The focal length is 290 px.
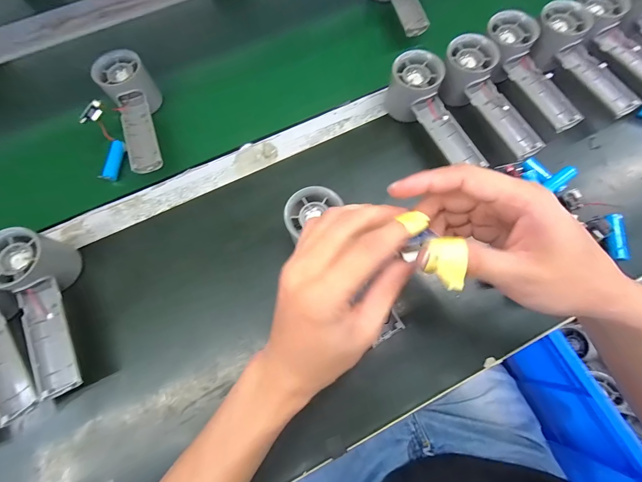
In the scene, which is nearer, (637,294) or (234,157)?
(637,294)

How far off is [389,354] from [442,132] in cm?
26.5

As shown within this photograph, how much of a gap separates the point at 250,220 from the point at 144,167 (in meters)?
0.133

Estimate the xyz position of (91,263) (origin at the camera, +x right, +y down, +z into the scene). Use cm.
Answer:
(-25.0, 2.4, 31.8)

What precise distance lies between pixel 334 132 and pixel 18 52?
0.507 m

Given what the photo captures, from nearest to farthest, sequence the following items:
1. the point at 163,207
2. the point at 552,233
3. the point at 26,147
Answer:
the point at 552,233 → the point at 163,207 → the point at 26,147

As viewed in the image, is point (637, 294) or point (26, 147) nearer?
point (637, 294)

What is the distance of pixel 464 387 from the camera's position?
436 mm

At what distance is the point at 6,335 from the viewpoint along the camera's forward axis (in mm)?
269

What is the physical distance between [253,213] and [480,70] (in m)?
0.313

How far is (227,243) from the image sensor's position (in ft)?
1.107

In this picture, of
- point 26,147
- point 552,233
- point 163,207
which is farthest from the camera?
point 26,147

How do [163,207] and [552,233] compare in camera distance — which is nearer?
[552,233]

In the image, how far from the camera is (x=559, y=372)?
16.13 inches

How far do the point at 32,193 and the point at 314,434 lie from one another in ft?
4.034

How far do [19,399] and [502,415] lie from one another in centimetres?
55.5

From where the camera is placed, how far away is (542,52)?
1.188 feet

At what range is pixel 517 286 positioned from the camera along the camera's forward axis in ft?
0.541

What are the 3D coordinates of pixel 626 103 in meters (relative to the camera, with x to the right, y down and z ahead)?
(0.355, -0.160, 0.339)

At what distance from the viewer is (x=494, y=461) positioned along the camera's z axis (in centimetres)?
38.3

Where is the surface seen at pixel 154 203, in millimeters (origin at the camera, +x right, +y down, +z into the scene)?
(-198, -45, 345)

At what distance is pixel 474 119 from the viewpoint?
0.361 metres

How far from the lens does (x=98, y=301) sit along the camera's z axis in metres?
0.304
